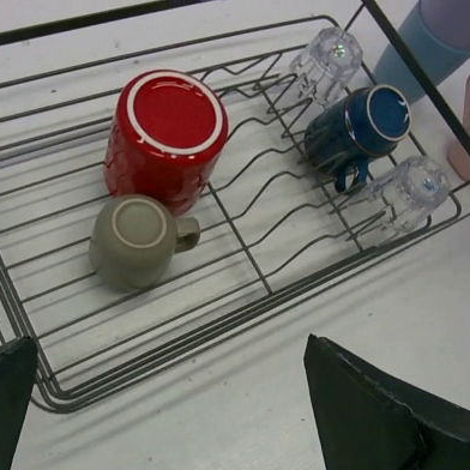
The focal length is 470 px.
**Question:** Spin the picture a full turn in its own plane. Which side of the red mug at (169, 122) is the dark blue cup at (361, 128) on then, right or left?
**Answer:** Right.

**Question:** If the photo were rotated 180 degrees, would the red mug at (169, 122) be to the right or left of the dark blue cup at (361, 128)?
**Answer:** Right.

